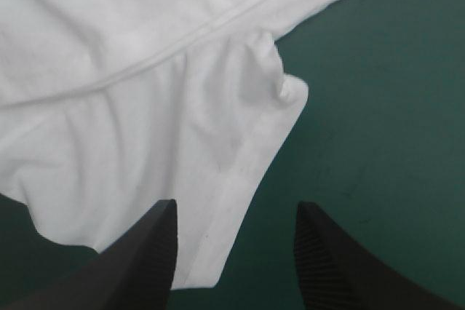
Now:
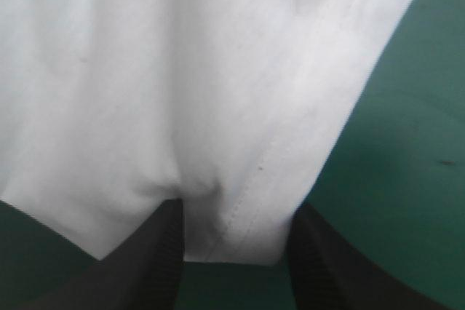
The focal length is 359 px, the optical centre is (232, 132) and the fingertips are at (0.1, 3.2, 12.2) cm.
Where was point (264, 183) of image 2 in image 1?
[208, 243]
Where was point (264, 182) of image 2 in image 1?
[208, 243]
